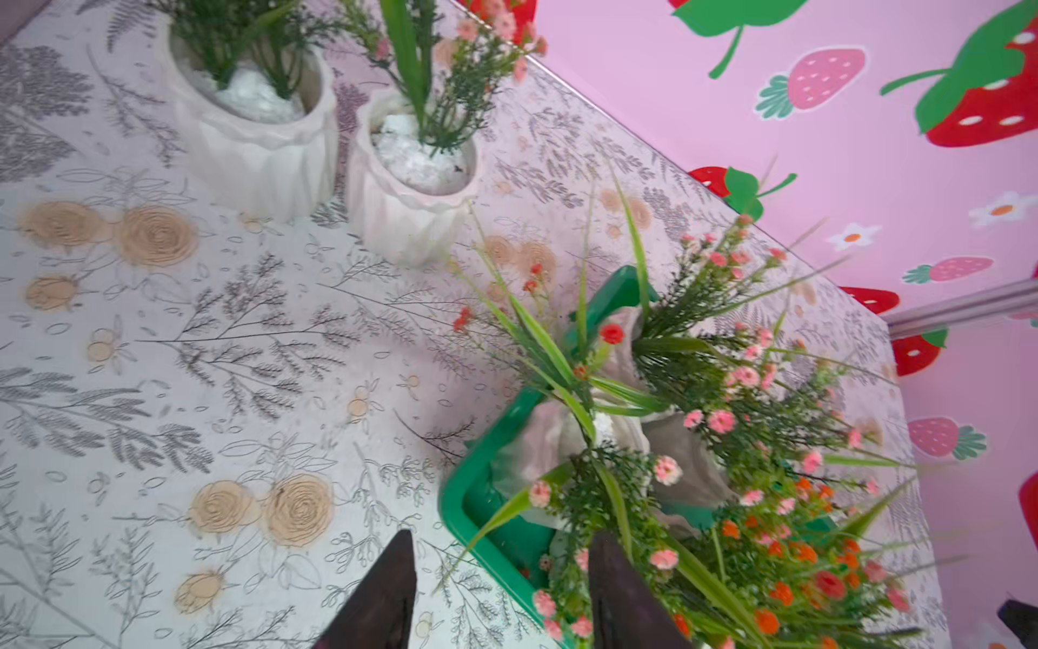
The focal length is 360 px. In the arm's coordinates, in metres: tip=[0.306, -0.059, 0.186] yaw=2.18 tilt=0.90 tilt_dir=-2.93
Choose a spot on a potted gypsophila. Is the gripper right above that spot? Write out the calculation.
Potted gypsophila: pixel (246, 71)
Spot straight below the gripper: (393, 500)
Offset right in the picture ≈ -0.114 m
Offset up in the picture ≈ 0.222 m
Picture right, in the arm's axes = (cos(yaw), sin(yaw)) = (cos(2.18), sin(2.18)) = (-0.572, 0.820)
Picture up, in the arm's axes = (-sin(yaw), cos(yaw)) = (-0.820, -0.572)
Move = offset right × picture right + offset up × picture up = -0.114 × (-0.572, 0.820) + 0.222 × (-0.820, -0.572) = (-0.117, -0.220) m
Goal = tip + move = (0.306, -0.059) + (-0.117, -0.220) = (0.189, -0.279) m
Length of the move = √((-0.117)² + (-0.220)²) = 0.249 m
Lined up (within 0.02 m)? 0.249 ≥ 0.02, so no
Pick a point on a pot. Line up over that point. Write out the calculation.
Pot: pixel (264, 167)
Spot straight below the gripper: (393, 500)
Offset right in the picture ≈ -0.098 m
Offset up in the picture ≈ 0.172 m
Picture right, in the arm's axes = (cos(yaw), sin(yaw)) = (cos(2.18), sin(2.18)) = (-0.572, 0.820)
Picture up, in the arm's axes = (-sin(yaw), cos(yaw)) = (-0.820, -0.572)
Move = offset right × picture right + offset up × picture up = -0.098 × (-0.572, 0.820) + 0.172 × (-0.820, -0.572) = (-0.085, -0.179) m
Goal = tip + move = (0.306, -0.059) + (-0.085, -0.179) = (0.221, -0.238) m
Length of the move = √((-0.085)² + (-0.179)²) = 0.198 m
Lined up already (within 0.02 m)? 0.198 ≥ 0.02, so no
